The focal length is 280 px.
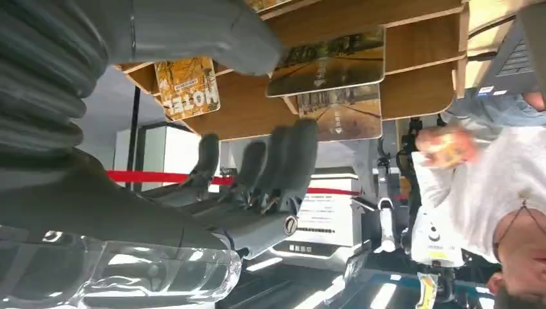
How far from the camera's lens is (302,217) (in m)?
6.029

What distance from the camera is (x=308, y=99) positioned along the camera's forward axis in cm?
18.9

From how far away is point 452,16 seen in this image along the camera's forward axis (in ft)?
0.444

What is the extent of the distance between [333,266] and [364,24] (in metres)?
6.234

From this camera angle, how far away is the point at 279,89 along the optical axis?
131 millimetres

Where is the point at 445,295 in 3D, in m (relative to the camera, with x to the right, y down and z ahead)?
(1.091, 0.878, 1.744)

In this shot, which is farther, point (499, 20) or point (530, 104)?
point (530, 104)

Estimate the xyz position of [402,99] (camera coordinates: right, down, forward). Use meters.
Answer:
(0.079, -0.035, 0.169)

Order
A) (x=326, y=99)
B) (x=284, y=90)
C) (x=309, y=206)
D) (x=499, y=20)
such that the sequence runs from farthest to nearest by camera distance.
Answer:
(x=309, y=206), (x=499, y=20), (x=326, y=99), (x=284, y=90)

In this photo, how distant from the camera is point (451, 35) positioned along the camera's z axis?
13.6cm

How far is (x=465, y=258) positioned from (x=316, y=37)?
79.46 inches

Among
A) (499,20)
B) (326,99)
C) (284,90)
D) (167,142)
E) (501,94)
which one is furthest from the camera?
(167,142)

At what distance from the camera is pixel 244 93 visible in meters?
0.222

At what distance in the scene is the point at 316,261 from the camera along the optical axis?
5906 mm

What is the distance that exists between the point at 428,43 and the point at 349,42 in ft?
0.142

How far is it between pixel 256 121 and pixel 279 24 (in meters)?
0.079

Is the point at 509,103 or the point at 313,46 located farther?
the point at 509,103

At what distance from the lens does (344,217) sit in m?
5.787

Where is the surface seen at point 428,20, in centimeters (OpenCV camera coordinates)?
(8.0, -7.0, 14.3)

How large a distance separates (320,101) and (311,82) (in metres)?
0.062

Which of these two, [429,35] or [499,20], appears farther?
[499,20]

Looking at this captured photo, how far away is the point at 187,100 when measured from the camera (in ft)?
0.626

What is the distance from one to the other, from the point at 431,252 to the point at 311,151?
1888 millimetres
